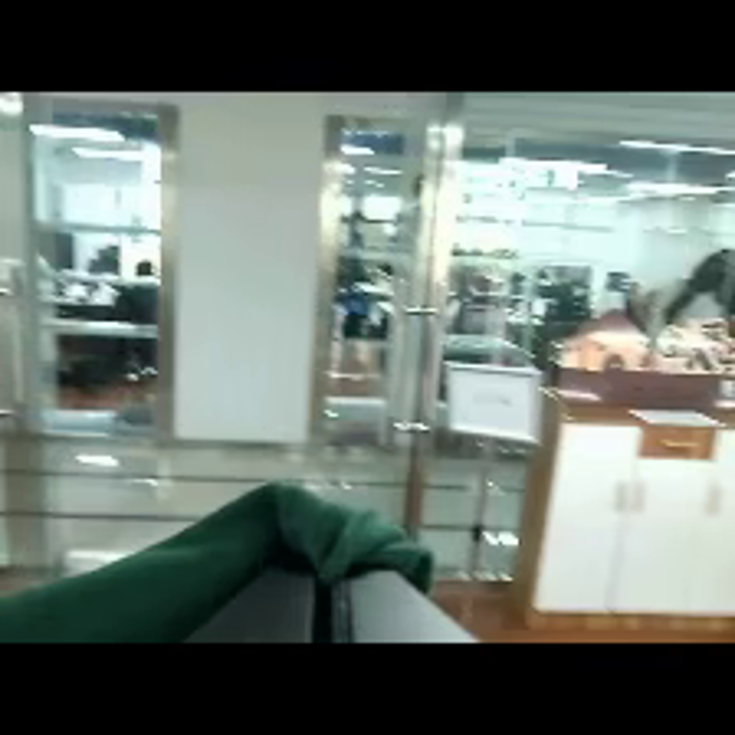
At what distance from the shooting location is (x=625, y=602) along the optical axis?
2076 mm

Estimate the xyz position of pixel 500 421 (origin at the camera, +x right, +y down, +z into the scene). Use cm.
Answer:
(41.6, 3.1, 172.6)

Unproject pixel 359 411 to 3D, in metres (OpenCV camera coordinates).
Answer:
(0.133, 0.011, 2.488)

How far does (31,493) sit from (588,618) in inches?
68.41

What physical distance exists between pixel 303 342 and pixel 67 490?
903 millimetres

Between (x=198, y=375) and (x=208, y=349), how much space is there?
0.093 m

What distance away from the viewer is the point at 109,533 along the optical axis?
2365 mm

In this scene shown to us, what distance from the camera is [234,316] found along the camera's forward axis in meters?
2.437

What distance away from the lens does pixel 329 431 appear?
249.7 cm

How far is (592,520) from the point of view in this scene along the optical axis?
2.024 metres

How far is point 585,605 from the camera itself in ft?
6.796

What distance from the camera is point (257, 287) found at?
242.0 centimetres

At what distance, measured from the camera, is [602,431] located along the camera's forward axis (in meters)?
1.979

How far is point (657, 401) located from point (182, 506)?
4.896 ft

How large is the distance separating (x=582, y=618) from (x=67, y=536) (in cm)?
154.2

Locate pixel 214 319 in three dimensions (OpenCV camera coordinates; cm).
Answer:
(-33.8, -28.7, 243.6)

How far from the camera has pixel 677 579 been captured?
207.2cm

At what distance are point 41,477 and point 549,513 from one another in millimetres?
1585
